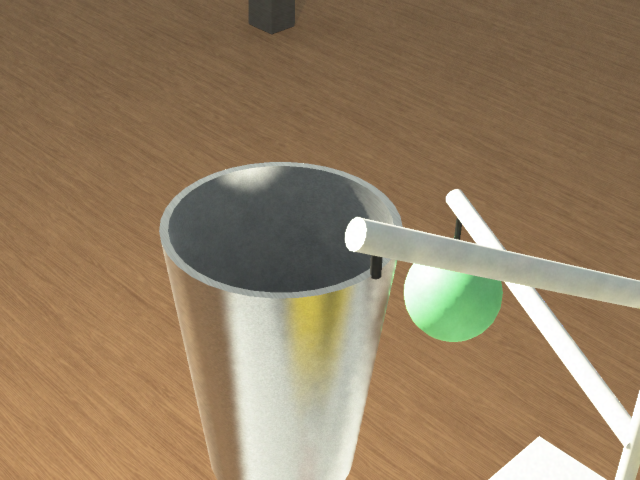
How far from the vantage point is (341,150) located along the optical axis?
2.751 metres

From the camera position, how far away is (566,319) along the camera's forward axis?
217.3 centimetres

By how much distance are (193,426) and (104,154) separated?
1.059m

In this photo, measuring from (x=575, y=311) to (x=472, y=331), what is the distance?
169.9 centimetres

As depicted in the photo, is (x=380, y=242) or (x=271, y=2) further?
(x=271, y=2)

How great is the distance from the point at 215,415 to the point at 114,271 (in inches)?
77.15

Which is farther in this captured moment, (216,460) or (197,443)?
(197,443)

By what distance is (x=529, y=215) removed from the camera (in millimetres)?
2506

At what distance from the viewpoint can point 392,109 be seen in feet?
9.697

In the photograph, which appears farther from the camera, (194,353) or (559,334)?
(559,334)

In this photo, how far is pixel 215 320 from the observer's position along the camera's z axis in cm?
32.8

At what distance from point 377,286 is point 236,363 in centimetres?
5.4

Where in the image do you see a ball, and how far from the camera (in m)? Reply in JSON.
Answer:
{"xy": [451, 302], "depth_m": 0.557}

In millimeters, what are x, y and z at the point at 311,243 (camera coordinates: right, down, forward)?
(-3, 1, 394)

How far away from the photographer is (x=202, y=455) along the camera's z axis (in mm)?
1829

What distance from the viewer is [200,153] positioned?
8.927 feet

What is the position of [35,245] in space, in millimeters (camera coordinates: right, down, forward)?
(-665, 13, 2354)

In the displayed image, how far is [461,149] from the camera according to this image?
277.0 cm
